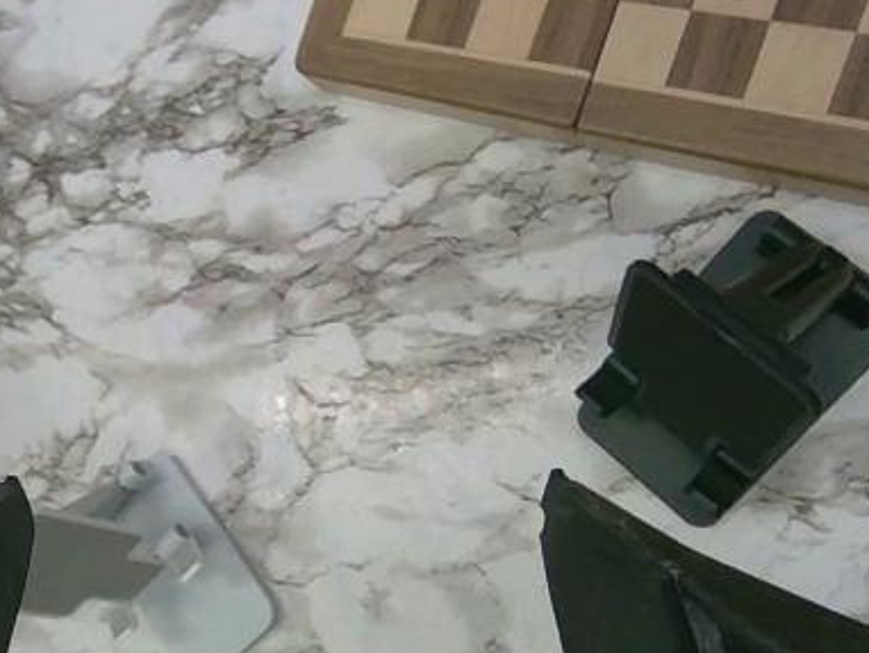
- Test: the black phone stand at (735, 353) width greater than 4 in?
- no
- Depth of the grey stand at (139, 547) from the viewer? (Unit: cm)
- about 41.4 cm
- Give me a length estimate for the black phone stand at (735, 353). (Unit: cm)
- about 11.0 cm
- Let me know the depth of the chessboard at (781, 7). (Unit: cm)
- about 33.4 cm
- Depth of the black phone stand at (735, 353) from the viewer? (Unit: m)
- about 0.253 m
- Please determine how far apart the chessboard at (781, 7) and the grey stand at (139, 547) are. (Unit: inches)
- about 13.6 in
